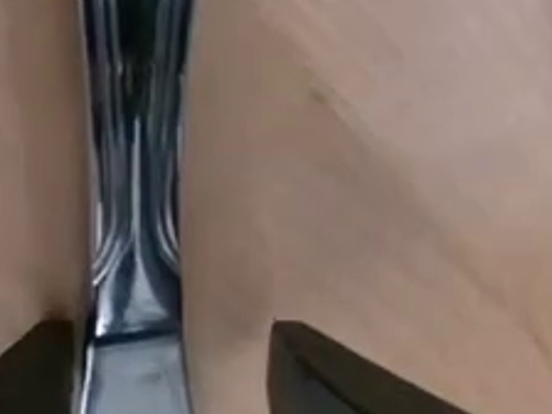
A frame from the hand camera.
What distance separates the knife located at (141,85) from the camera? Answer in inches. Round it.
4 inches
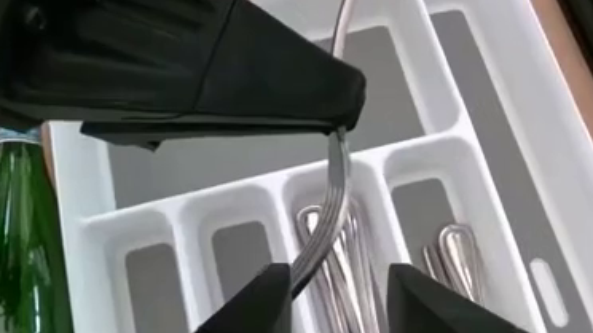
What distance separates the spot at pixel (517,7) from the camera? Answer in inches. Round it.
13 inches
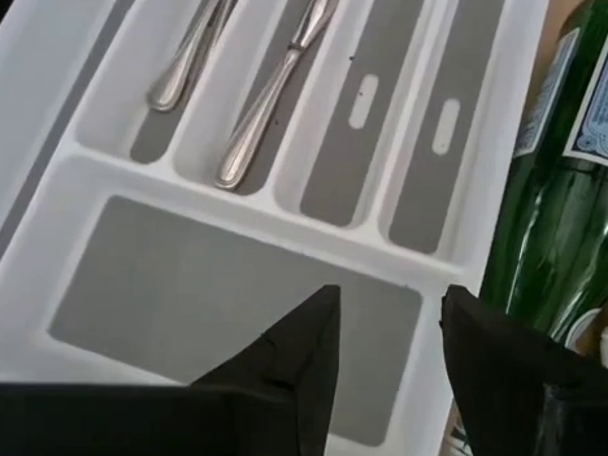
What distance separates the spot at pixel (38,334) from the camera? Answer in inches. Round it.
10 inches
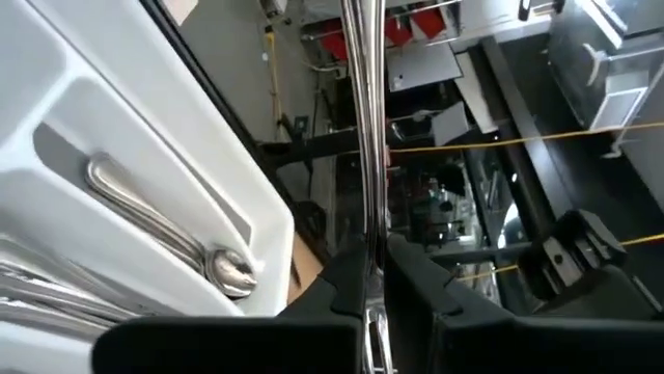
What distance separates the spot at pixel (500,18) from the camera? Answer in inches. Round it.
158 inches
